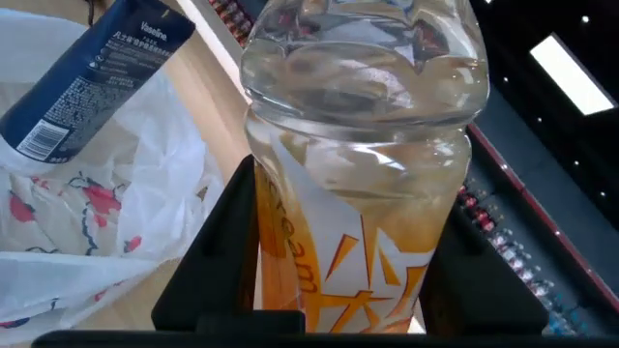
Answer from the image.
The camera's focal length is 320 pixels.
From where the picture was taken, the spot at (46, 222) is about 27.3 cm away.
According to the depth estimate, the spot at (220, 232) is 8.5 cm from the camera.
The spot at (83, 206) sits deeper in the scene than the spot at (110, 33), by 8.8 cm.
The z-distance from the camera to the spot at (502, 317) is 6.5 cm.
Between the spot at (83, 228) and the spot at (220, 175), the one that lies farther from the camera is the spot at (220, 175).
